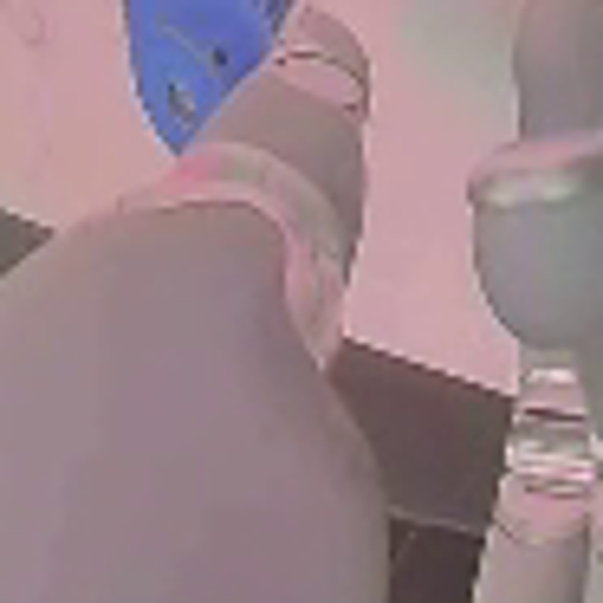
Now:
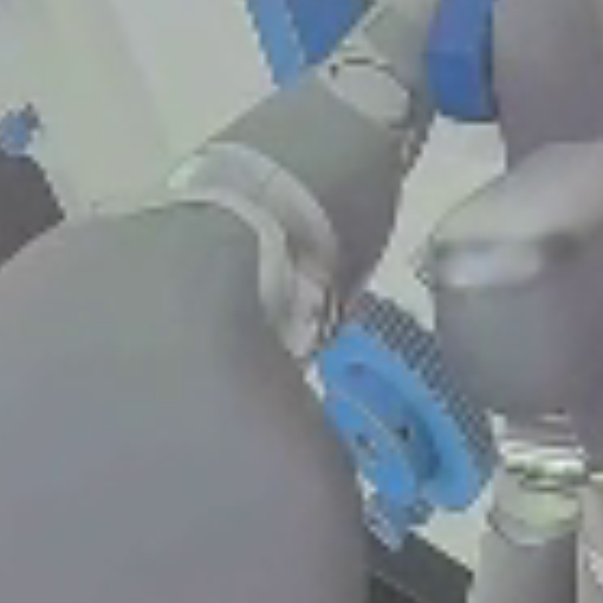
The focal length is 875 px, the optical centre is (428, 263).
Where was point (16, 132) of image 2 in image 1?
out of view
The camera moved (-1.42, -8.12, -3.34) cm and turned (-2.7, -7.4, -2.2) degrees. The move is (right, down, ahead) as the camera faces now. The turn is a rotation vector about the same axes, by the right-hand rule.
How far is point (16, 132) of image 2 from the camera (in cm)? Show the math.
Match in image 1: out of view, so can't triangulate
Depth ≈ 30.1 cm
